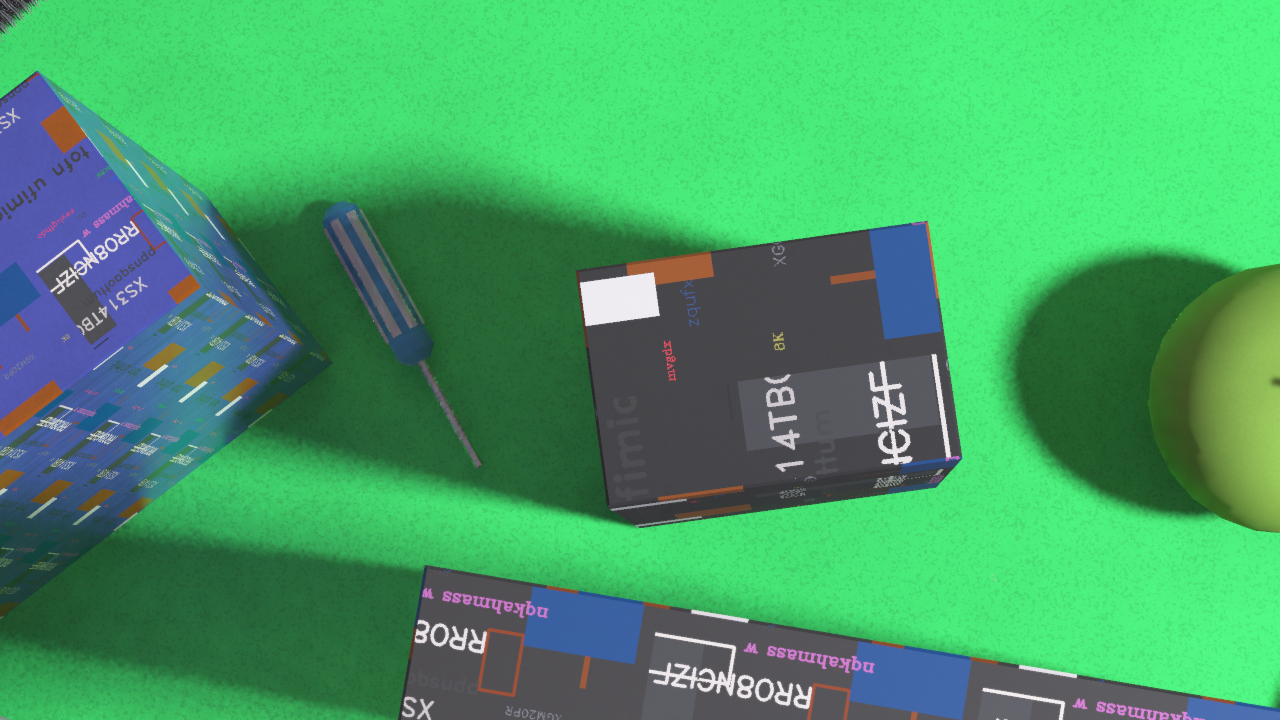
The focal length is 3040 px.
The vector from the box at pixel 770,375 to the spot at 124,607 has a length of 27.2 centimetres.
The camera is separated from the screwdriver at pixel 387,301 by 96.9 centimetres.
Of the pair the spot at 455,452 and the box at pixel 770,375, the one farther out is the spot at 455,452.
